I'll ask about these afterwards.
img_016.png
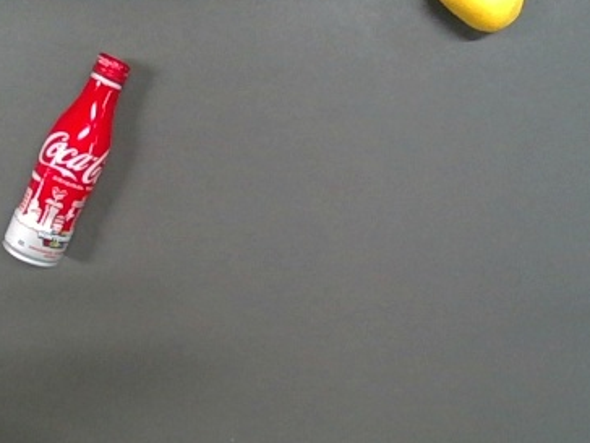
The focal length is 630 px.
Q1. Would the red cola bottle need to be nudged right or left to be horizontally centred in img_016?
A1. Right

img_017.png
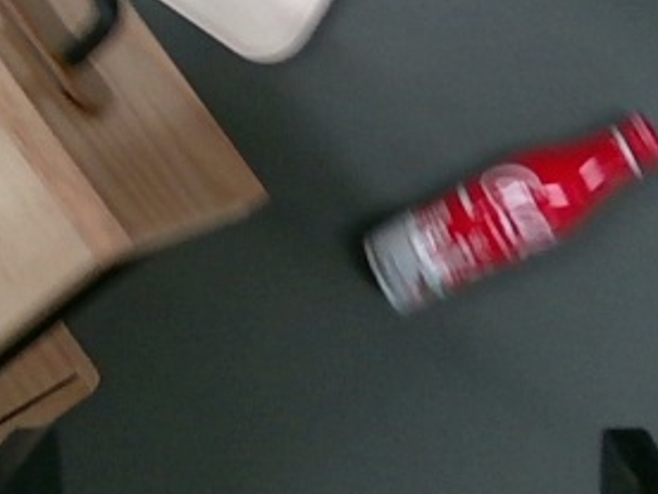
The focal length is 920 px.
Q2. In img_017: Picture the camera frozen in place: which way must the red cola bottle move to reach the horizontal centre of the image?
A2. Left

